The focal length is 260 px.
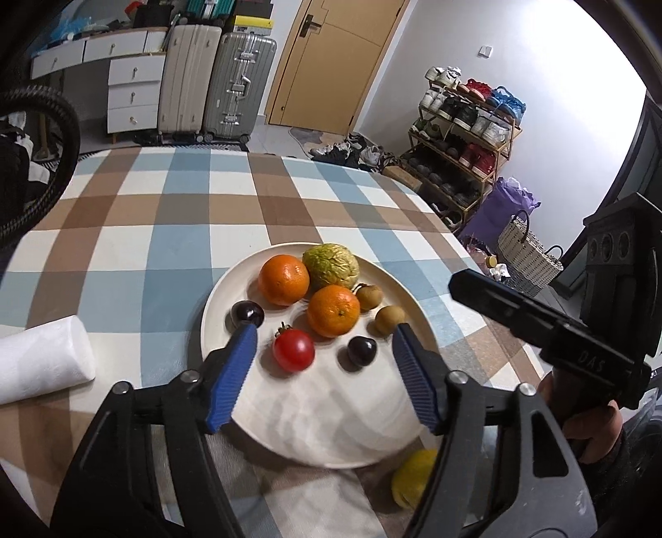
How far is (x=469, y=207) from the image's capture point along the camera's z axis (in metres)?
1.471

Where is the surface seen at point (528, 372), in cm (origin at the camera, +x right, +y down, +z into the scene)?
(33.0, 18.1, 28.2)

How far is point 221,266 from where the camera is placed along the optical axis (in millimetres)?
250

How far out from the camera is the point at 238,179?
37.5 centimetres

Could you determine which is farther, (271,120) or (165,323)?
(271,120)

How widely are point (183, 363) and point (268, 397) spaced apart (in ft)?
0.241

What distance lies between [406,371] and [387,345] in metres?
0.154

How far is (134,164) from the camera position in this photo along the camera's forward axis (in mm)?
317

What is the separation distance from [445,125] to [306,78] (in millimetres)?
1260

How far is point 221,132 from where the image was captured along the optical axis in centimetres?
147.8

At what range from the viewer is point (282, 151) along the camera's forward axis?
67.57 inches

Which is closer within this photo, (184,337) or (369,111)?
(184,337)

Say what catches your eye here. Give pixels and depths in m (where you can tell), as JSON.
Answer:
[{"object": "red tomato", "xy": [293, 350], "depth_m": 0.180}, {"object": "shoe rack", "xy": [464, 137], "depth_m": 1.474}, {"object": "yellow lemon", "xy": [414, 476]}, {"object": "wrinkled green-yellow fruit", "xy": [331, 265], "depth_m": 0.234}, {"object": "white paper roll", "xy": [41, 364]}, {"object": "cream plate", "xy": [331, 422], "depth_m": 0.172}]

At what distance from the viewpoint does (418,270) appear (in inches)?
14.13

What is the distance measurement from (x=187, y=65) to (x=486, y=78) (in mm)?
2130

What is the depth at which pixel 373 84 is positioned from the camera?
2176 mm

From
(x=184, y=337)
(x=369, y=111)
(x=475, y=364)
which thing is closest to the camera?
(x=184, y=337)

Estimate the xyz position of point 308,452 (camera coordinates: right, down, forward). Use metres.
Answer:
(-0.011, 0.136, 0.142)
